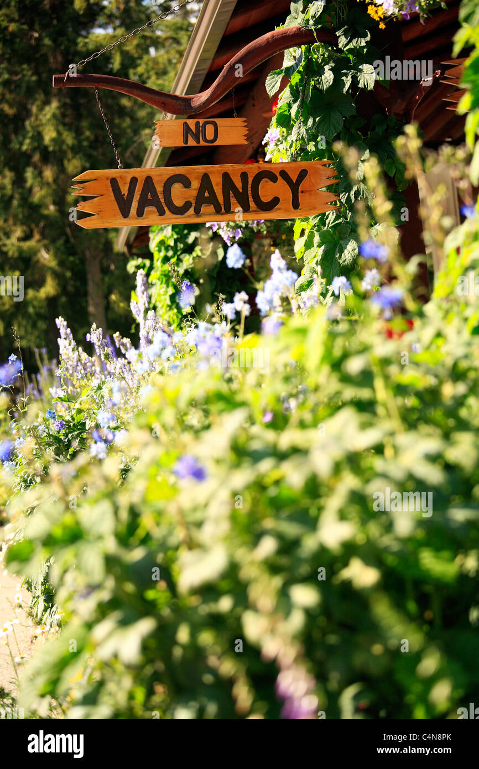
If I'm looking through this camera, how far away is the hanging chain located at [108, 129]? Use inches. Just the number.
117.7
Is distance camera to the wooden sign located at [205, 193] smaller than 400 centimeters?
Yes.
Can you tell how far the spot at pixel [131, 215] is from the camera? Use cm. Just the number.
278.1
